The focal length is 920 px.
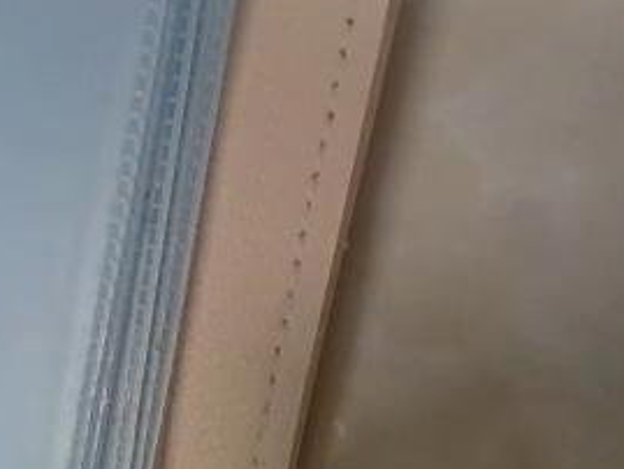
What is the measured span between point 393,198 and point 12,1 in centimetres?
4.5

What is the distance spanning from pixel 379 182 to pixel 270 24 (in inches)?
0.74

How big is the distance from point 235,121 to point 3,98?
0.03 metres

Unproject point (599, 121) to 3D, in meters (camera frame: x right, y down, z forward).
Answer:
(0.026, -0.010, 0.083)

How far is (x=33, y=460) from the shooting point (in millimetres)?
97

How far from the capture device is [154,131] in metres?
0.09

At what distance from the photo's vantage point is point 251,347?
0.301ft

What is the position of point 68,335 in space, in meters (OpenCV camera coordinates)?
(-0.025, 0.010, 0.094)

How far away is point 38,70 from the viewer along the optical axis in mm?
93

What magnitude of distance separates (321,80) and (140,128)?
0.060ft

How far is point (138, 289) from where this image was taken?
0.09 meters

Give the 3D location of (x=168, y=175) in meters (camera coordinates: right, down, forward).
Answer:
(-0.014, -0.006, 0.090)

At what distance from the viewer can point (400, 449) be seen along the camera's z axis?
9.1cm

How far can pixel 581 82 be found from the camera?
83 mm

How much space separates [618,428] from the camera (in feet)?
0.27

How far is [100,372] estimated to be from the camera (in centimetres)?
9.3

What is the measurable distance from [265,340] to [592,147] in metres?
0.04
